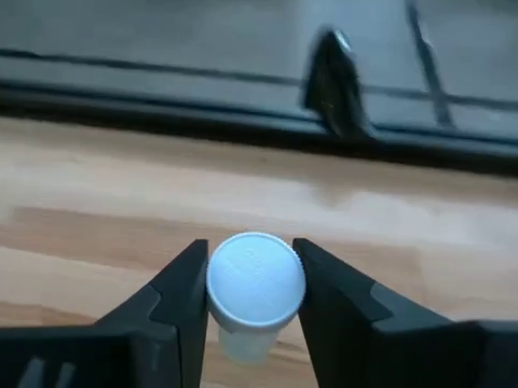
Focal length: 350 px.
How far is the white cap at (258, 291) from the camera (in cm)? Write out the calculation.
Real span ≈ 2.6 cm
Endpoints: (211, 256), (292, 317)
Apparent span = √((292 − 211)² + (317 − 256)²) = 101 px
Depth = focal length × real span / apparent span = 350 × 2.6 / 101 = 9.0 cm
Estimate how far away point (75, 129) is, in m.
0.238
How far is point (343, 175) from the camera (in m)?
0.212
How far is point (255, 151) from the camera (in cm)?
22.5
